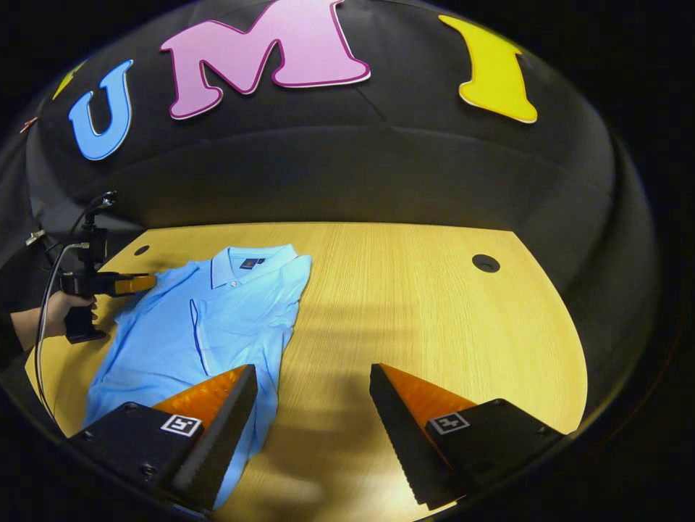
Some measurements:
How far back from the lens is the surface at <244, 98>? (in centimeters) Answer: 26.1 cm
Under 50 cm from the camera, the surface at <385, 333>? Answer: yes
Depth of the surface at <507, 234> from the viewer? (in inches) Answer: 17.3 in
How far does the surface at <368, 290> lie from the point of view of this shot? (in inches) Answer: 12.7 in
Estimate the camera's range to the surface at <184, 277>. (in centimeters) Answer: 35.8 cm
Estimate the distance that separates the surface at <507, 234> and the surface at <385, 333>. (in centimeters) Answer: 40.8 cm
